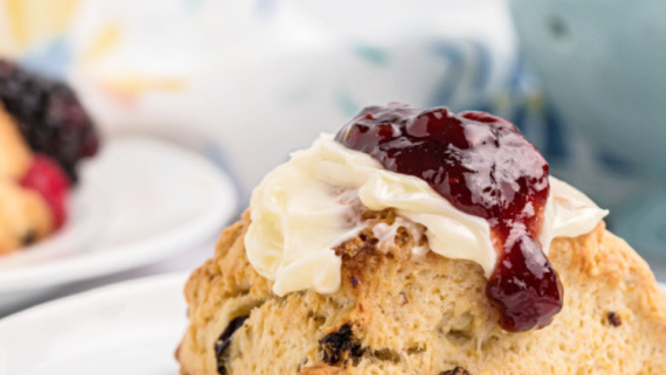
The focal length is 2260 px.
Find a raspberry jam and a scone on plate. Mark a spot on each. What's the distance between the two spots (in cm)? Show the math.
Raspberry jam: pixel (475, 190), depth ~ 37.5 cm
Scone on plate: pixel (424, 297), depth ~ 37.6 cm
Gap across the image ~ 2.0 cm
Depth gap = 37.6 - 37.5 = 0.1 cm
Straight-line distance = sqrt(gap across the image**2 + depth gap**2) = sqrt(2.0**2 + 0.1**2) = 2.0 cm
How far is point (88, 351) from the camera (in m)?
0.42
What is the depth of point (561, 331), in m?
0.39
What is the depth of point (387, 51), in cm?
59.6
